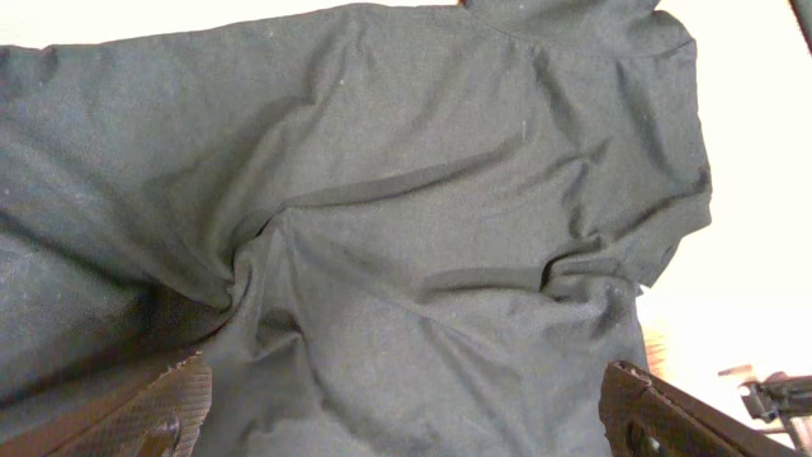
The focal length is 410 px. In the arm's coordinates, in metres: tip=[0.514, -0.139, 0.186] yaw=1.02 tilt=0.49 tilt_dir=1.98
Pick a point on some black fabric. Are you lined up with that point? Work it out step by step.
Black fabric: at (371, 192)
Going straight down, the gripper lands at: (322, 263)
Gap right in the picture ~ 0.033 m
Gap up in the picture ~ 0.049 m
Picture right, in the arm's axes = (cos(yaw), sin(yaw)) = (cos(1.02), sin(1.02)) = (0.523, 0.852)
Picture up, in the arm's axes = (-sin(yaw), cos(yaw)) = (-0.852, 0.523)
Move = gap right * picture right + gap up * picture up = 0.033 * (0.523, 0.852) + 0.049 * (-0.852, 0.523) = (-0.024, 0.054) m
Target = tip + move = (0.514, -0.139) + (-0.024, 0.054) = (0.490, -0.085) m
Distance to move = sqrt((-0.024)**2 + 0.054**2) = 0.059 m
Lined up (within 0.02 m)? 0.059 >= 0.02, so no
